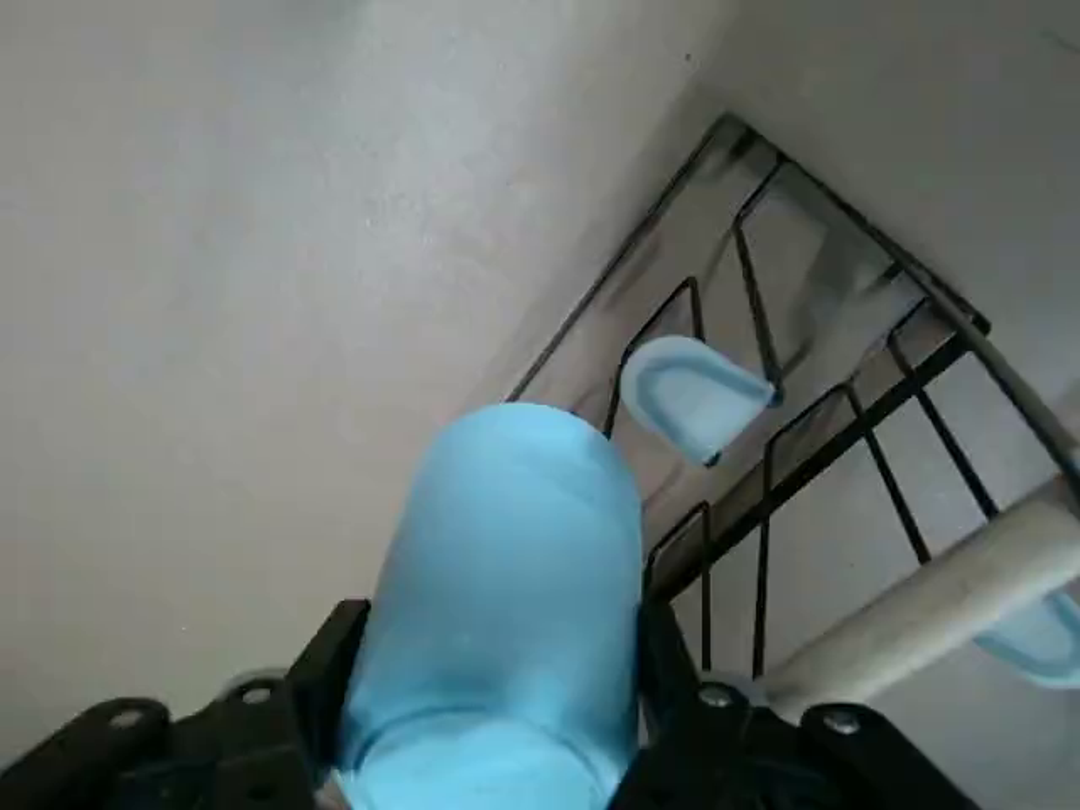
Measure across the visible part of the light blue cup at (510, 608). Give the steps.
True span ≈ 5.2 cm
Edges: (373, 604), (634, 612)
Apparent span = √((634 - 373)² + (612 - 604)²) = 261 px
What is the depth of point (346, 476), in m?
0.35
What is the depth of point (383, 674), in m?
0.11
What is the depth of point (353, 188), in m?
0.27
